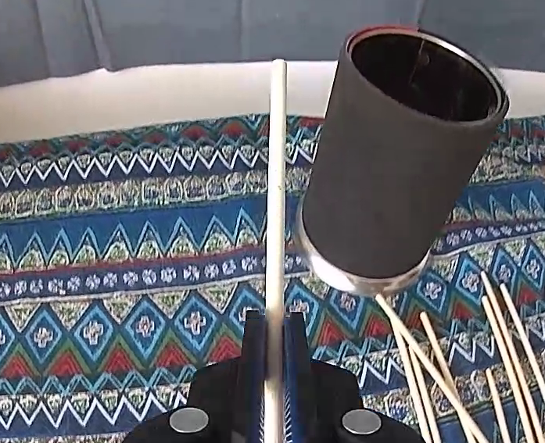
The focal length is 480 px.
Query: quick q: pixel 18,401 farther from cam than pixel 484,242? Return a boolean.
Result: False
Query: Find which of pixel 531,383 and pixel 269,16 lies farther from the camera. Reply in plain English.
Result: I think pixel 269,16.
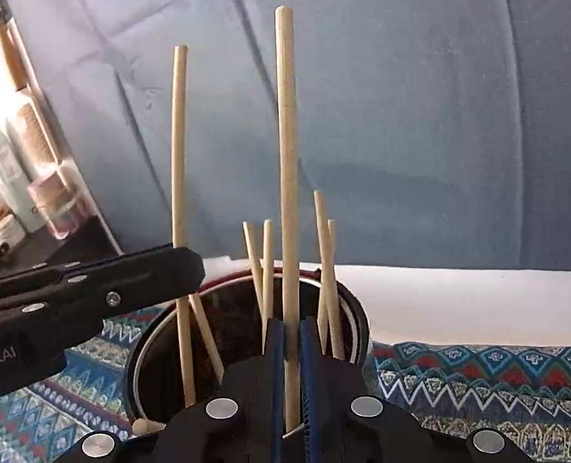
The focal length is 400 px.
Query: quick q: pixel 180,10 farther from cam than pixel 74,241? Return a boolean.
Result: False
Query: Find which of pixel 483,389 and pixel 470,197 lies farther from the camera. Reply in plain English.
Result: I think pixel 470,197.
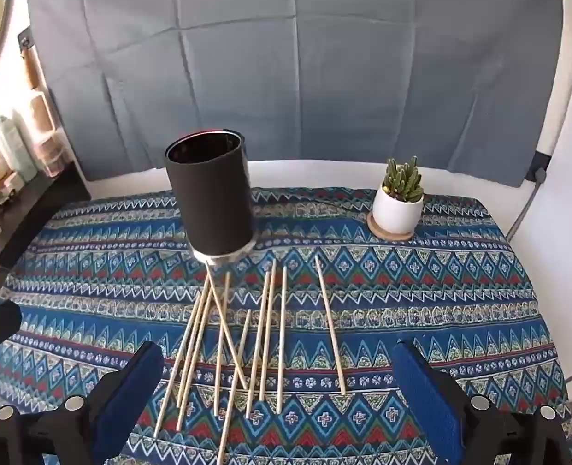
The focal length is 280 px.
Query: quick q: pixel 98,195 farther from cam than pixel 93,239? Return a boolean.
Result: True
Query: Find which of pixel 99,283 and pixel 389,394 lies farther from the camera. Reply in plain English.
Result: I think pixel 99,283.
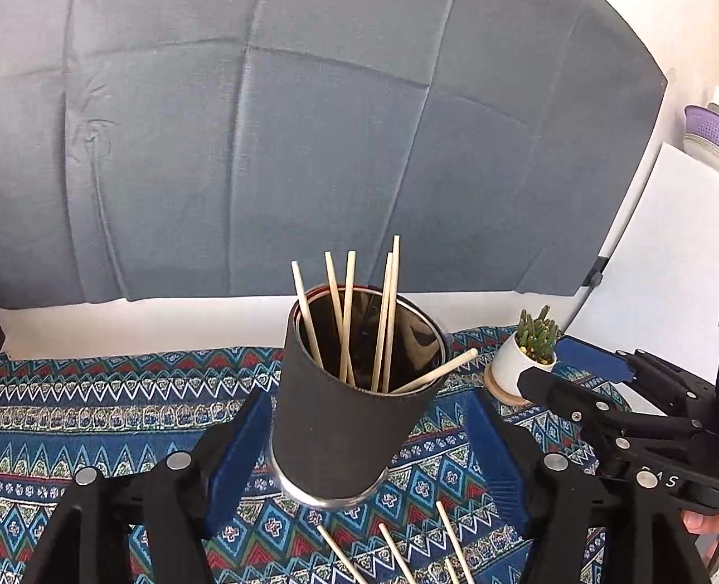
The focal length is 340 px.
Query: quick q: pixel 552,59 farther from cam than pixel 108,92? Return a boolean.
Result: True
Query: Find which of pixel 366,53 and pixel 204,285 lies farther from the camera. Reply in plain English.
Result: I think pixel 204,285.
